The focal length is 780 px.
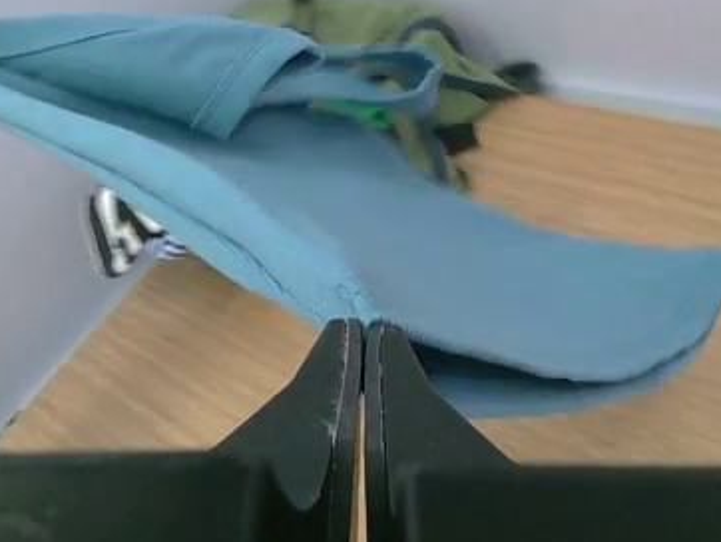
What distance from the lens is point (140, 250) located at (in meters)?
0.804

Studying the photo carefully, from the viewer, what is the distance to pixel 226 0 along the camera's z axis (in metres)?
1.003

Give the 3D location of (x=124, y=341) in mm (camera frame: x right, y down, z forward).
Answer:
(-270, 80, 905)

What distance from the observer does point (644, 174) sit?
764mm

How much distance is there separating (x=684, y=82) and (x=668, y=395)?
345 mm

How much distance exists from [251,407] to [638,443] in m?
0.365

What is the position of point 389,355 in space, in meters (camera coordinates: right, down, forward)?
(0.004, 0.013, 0.117)

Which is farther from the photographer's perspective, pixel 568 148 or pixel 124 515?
pixel 568 148

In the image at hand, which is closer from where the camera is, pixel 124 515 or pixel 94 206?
pixel 124 515

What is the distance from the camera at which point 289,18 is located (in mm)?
862

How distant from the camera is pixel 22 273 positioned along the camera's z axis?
91.7cm

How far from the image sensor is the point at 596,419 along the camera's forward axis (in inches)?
24.94

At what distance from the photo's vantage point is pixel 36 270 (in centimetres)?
92.9

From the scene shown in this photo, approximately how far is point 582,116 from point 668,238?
0.198m

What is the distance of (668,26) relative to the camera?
742mm

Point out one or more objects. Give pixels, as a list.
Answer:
- hem [337,226]

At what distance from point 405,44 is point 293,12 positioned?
131mm

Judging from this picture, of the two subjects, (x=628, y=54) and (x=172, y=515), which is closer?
(x=172, y=515)
